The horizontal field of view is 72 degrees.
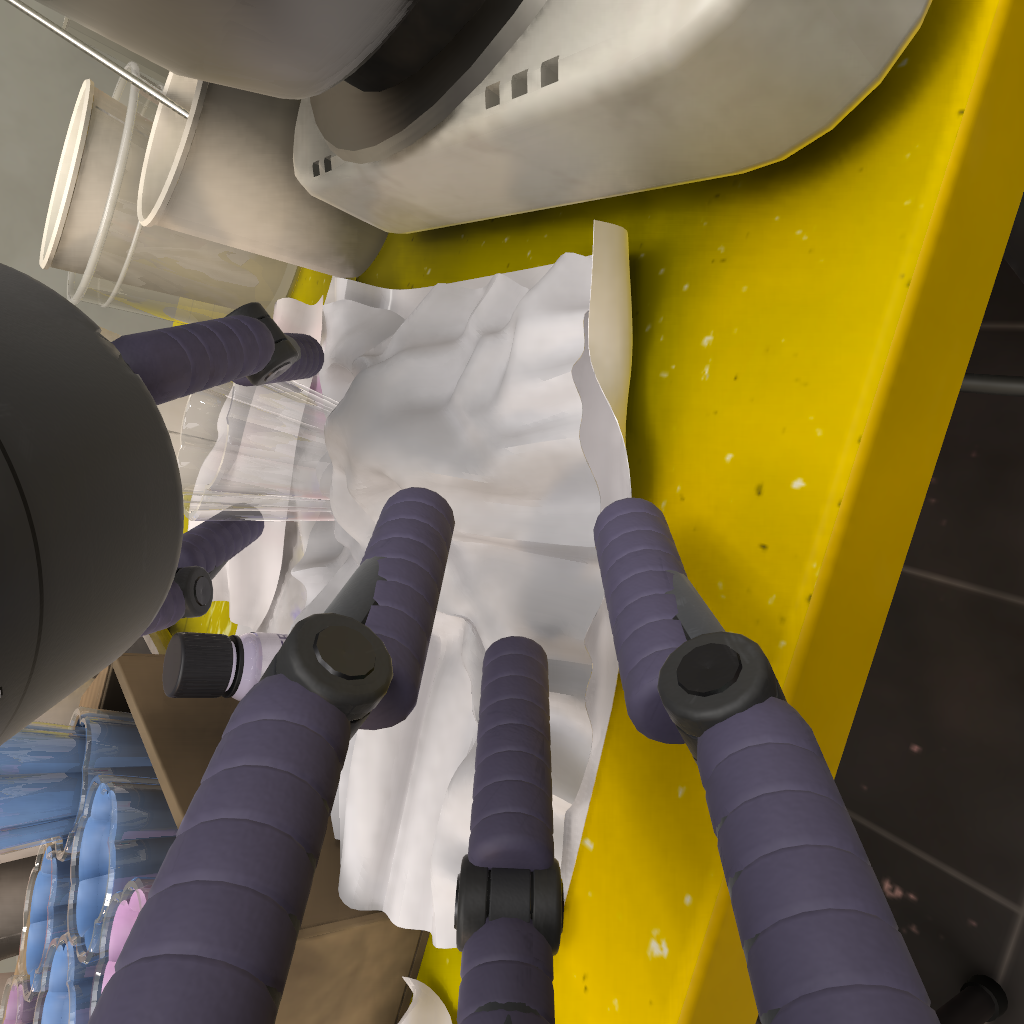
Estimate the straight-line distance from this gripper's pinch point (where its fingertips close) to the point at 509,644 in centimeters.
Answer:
1.8

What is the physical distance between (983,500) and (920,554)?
0.089 m

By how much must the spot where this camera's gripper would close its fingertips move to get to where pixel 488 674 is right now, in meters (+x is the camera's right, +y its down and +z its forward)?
(-0.006, 0.015, 0.012)

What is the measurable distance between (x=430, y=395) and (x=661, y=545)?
9.1 cm

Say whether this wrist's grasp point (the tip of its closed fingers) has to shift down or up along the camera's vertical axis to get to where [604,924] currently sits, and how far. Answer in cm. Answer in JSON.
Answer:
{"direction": "down", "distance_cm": 6.7}

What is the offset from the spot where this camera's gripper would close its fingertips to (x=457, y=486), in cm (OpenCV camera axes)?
(-1.4, -2.4, 3.5)

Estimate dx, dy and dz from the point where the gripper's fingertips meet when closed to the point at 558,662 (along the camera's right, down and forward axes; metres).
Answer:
(0.009, 0.016, 0.029)

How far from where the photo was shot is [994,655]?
0.755m

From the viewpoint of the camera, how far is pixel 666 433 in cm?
15.2

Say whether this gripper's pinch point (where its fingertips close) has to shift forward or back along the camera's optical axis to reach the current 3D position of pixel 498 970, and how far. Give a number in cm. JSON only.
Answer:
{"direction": "back", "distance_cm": 3.0}

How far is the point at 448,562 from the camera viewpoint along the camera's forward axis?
178 mm

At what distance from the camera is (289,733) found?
0.242 ft

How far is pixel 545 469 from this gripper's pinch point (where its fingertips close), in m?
0.035

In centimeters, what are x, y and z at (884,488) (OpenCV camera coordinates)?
(6.8, -0.4, 12.8)

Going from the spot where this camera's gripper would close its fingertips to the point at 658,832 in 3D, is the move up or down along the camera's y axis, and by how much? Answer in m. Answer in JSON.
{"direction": "down", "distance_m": 0.045}

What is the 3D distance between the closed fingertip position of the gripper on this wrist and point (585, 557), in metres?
0.029

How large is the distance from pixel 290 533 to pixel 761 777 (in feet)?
0.835

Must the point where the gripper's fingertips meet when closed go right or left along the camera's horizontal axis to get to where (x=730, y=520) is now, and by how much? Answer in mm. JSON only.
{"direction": "right", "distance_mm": 41}

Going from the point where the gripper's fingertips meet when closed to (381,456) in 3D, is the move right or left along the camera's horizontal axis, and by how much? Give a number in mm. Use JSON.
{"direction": "left", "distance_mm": 34}

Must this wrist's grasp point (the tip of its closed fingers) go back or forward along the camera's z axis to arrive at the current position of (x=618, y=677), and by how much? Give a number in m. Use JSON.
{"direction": "forward", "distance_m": 0.022}
